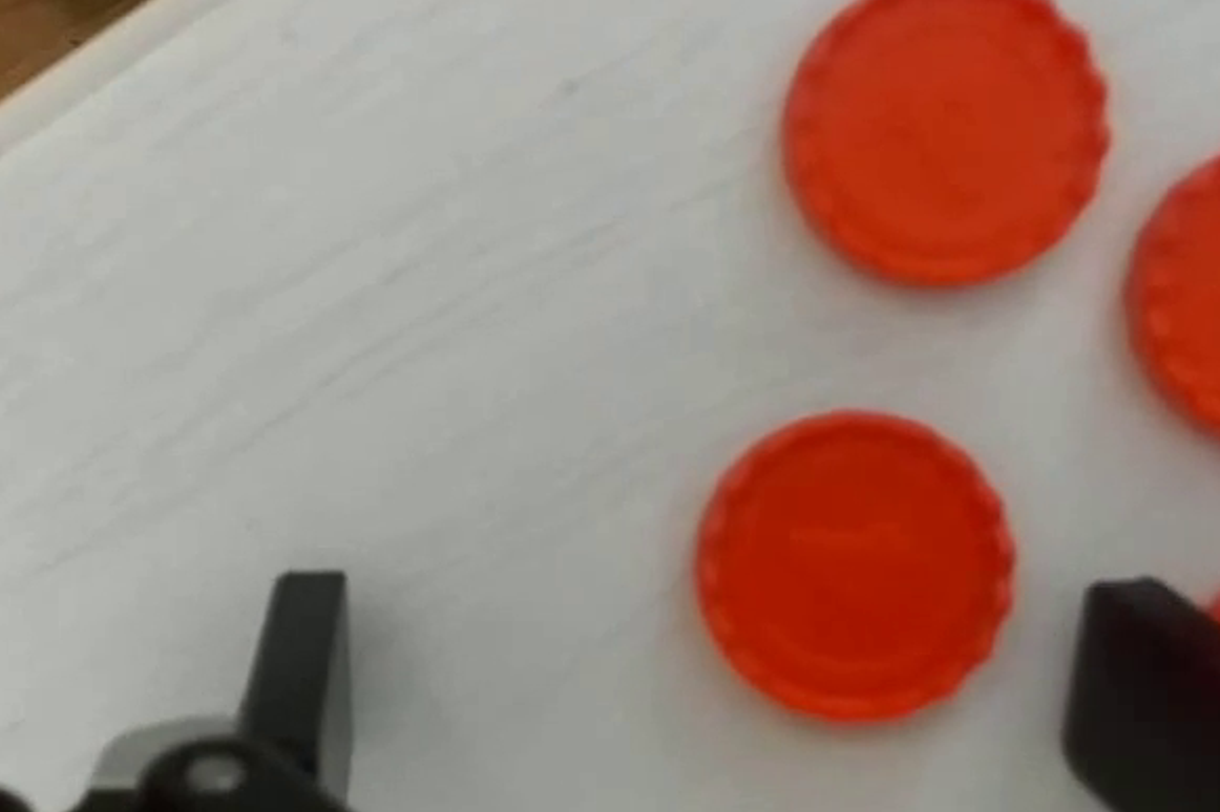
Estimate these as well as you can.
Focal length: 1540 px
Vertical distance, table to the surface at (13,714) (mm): 0
